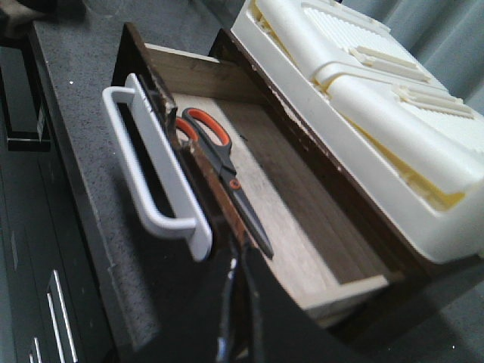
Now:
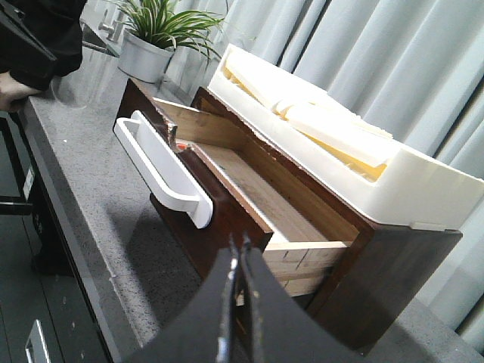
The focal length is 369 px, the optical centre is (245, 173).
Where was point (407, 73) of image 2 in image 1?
out of view
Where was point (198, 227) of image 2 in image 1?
[196, 259]
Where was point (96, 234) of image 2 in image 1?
[97, 209]
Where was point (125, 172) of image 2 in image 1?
hidden
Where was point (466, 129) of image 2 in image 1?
out of view
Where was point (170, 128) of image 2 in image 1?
[168, 110]
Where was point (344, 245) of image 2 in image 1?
[386, 282]
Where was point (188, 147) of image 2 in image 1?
[189, 144]
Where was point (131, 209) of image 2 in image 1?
hidden
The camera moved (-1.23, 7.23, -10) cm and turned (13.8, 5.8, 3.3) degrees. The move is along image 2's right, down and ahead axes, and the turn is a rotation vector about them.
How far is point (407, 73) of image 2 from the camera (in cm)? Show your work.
Match in image 1: out of view, so can't triangulate
Depth ≈ 88.7 cm
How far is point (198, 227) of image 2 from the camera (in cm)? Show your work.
Match in image 1: (196, 259)
Lens distortion: small
Without the rotation = (196, 259) rotated by (-13.8, -5.8, -3.3) degrees = (159, 367)
Disparity in y = 367 − 227 = 140 px
Pixels from centre = 367 − 173 = 194 px
Depth = (focal length × move down − pixels from centre × move ahead) ÷ disparity = (369 × 7.23 − 194 × (-10)) ÷ 140 = (2667.87 − (-1940)) ÷ 140 = 4607.87 ÷ 140 = 32.9 cm
